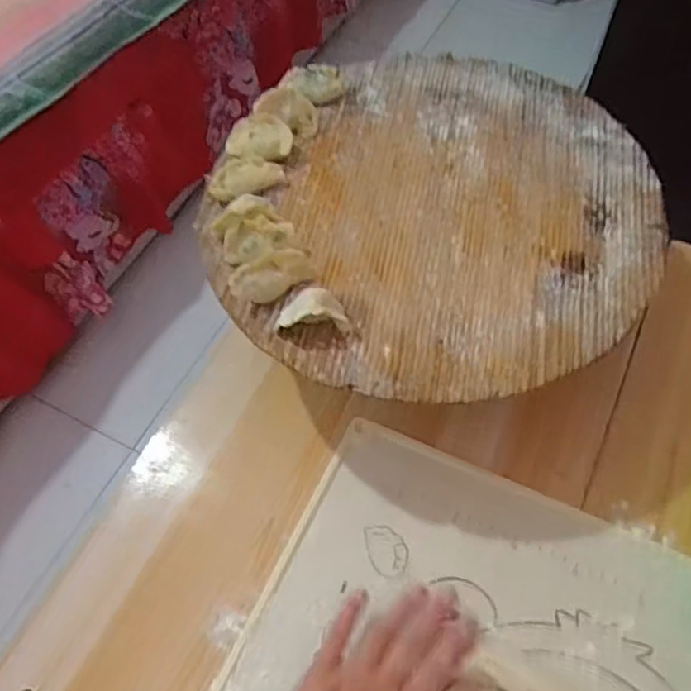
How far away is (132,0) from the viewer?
101.5cm

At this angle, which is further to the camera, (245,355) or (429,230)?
(245,355)

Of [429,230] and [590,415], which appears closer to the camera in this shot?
[429,230]

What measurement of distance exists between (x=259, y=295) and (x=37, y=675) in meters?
0.32

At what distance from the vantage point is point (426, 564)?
0.48m

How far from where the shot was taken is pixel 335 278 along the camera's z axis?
47.0 centimetres

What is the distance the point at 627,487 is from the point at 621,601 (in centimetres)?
9.0

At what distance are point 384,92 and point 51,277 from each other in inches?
29.65

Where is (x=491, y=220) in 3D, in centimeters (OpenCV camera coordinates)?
(11.4, -9.8, 49.2)

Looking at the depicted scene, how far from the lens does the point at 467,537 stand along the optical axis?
1.620 ft

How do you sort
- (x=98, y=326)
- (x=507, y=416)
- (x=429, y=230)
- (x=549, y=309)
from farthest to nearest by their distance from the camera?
(x=98, y=326)
(x=507, y=416)
(x=429, y=230)
(x=549, y=309)

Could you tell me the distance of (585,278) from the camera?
460 mm

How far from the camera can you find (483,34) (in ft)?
5.62

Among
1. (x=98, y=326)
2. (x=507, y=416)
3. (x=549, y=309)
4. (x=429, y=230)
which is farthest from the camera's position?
(x=98, y=326)

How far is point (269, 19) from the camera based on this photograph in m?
1.31

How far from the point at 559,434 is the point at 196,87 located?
1003mm

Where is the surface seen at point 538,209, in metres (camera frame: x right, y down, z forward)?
(0.152, -0.107, 0.496)

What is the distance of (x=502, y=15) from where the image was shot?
1696 millimetres

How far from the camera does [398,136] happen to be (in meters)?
0.55

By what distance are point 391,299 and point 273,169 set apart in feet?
0.51

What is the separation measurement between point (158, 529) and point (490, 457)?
0.909 feet

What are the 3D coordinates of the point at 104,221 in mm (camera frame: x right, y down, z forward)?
(-435, -223, 1134)

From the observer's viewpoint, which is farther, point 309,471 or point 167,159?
point 167,159
